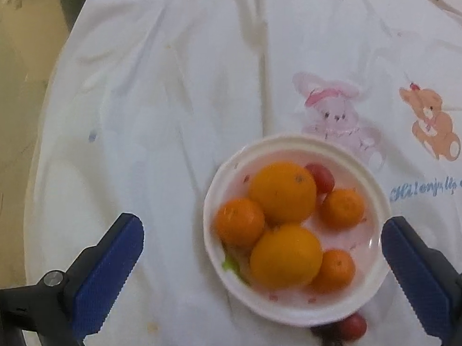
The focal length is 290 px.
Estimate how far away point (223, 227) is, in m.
0.234
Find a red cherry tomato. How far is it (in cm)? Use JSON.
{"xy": [323, 176], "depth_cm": 29.3}
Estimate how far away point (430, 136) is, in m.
0.372
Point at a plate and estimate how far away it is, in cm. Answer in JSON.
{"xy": [300, 307], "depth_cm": 22.6}
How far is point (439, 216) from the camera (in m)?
0.297
